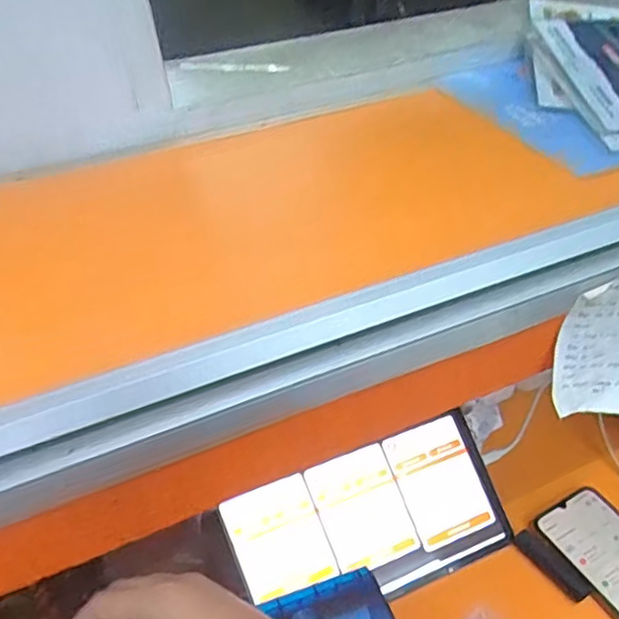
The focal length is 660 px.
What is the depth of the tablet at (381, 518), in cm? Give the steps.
Endpoints: (241, 575), (488, 477)
Physical span ≈ 23.8 cm
Span in the image = √((488 - 241)² + (575 - 477)²) = 266 px
Depth = focal length × physical span / span in the image = 660 × 23.8 / 266 = 59.1 cm
